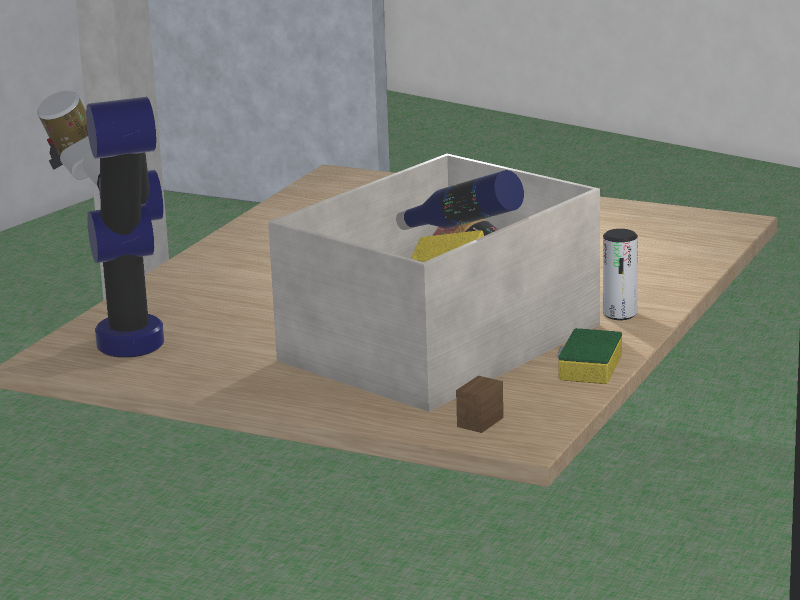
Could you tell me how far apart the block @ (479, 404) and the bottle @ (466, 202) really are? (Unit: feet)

1.2

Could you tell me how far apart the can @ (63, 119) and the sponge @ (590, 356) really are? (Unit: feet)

3.3

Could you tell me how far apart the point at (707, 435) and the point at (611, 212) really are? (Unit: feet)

3.4

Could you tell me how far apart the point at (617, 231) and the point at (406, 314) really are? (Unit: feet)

1.5

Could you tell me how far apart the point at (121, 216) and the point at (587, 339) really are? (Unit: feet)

2.3

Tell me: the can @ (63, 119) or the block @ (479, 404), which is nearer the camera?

block

